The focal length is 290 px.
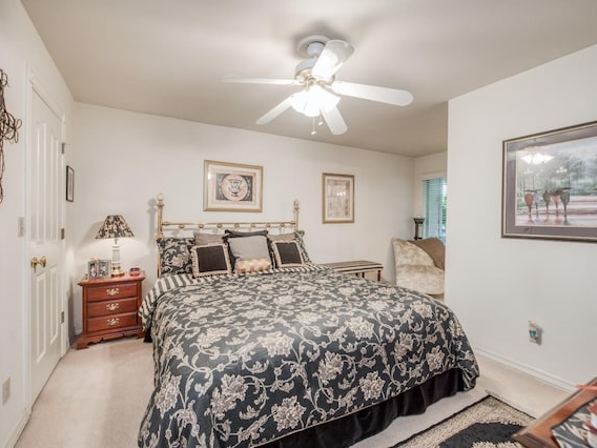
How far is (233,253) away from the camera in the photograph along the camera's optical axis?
310cm

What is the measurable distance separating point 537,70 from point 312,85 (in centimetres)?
187

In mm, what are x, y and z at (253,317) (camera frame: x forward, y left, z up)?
(1728, 268, -549)

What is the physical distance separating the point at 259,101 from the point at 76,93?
1.77 metres

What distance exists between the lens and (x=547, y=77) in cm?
241

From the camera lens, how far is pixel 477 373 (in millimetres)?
2142

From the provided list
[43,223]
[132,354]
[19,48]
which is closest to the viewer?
[19,48]

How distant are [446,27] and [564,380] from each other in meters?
2.68

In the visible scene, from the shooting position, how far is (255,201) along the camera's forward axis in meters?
4.02

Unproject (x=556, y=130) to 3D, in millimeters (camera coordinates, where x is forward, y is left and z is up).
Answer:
(2356, -1965, 713)

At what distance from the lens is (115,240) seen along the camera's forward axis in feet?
10.2

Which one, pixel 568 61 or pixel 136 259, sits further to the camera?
pixel 136 259

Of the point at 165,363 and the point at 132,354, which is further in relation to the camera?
the point at 132,354

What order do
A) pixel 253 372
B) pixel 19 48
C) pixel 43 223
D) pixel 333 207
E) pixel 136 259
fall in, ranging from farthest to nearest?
pixel 333 207 → pixel 136 259 → pixel 43 223 → pixel 19 48 → pixel 253 372

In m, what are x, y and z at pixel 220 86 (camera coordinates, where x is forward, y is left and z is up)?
(2.65, 0.72, 1.26)

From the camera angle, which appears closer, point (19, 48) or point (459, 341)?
point (19, 48)

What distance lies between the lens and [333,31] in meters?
1.90

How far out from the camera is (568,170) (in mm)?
2316

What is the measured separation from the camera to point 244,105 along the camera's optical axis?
3.09 meters

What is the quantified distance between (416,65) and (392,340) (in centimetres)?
205

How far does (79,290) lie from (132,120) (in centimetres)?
196

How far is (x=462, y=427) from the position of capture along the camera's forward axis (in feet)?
6.07

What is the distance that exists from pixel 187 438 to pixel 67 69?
2824mm
